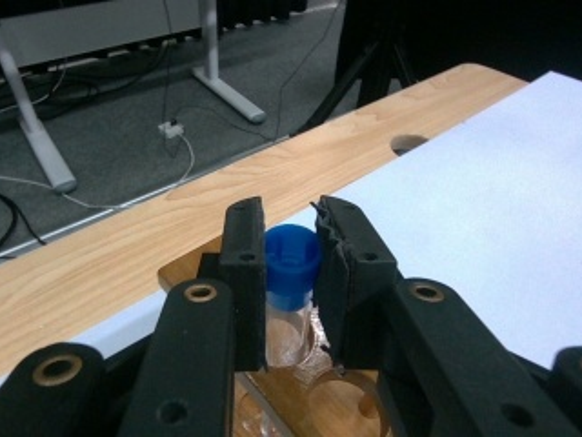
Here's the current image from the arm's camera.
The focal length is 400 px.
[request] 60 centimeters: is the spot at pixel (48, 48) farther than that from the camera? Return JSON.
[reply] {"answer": true}
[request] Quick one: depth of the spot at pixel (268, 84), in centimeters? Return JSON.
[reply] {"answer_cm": 178.3}
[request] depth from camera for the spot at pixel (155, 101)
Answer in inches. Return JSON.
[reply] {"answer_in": 62.9}
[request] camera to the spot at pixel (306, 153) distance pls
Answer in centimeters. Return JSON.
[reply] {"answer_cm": 38.1}
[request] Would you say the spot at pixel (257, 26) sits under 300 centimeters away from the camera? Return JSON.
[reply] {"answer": true}
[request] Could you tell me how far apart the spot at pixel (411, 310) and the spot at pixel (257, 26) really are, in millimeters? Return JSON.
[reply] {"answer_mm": 2486}
